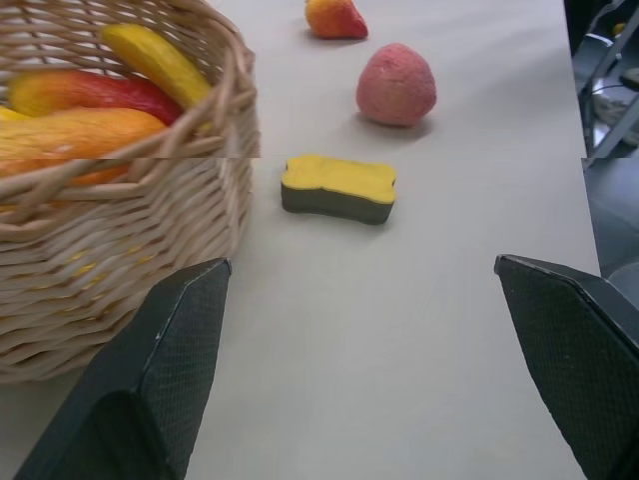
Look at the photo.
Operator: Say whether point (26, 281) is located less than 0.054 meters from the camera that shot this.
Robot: No
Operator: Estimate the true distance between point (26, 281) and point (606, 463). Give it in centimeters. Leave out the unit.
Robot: 15.3
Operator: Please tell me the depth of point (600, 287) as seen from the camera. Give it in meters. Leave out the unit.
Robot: 0.072
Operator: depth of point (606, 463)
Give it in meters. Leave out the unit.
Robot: 0.063
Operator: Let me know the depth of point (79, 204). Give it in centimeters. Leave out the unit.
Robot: 11.6
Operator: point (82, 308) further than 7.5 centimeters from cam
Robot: Yes
